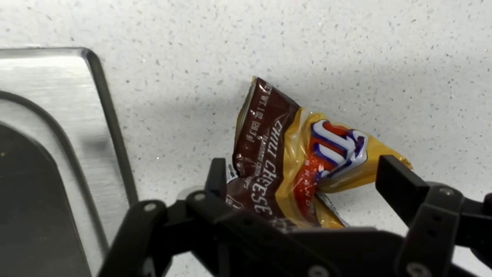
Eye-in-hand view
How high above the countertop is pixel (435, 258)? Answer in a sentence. Pixel (435, 258) is 15.8 centimetres above the countertop.
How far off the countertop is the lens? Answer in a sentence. The lens's height over the countertop is 20.5 centimetres.
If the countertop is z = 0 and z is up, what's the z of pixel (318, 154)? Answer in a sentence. Relative to the countertop, the height of pixel (318, 154) is 5.4 centimetres.
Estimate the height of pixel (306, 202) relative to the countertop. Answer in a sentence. Pixel (306, 202) is 6.6 centimetres above the countertop.
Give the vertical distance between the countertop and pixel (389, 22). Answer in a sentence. Measured up from the countertop, pixel (389, 22) is at 0.0 centimetres.
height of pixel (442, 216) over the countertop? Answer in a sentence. Pixel (442, 216) is 14.2 centimetres above the countertop.
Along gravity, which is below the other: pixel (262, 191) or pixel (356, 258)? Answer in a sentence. Of pixel (262, 191) and pixel (356, 258), pixel (262, 191) is lower.
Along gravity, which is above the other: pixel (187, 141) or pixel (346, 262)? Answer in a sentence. Of pixel (187, 141) and pixel (346, 262), pixel (346, 262) is higher.
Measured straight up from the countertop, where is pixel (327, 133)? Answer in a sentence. Measured up from the countertop, pixel (327, 133) is at 4.6 centimetres.
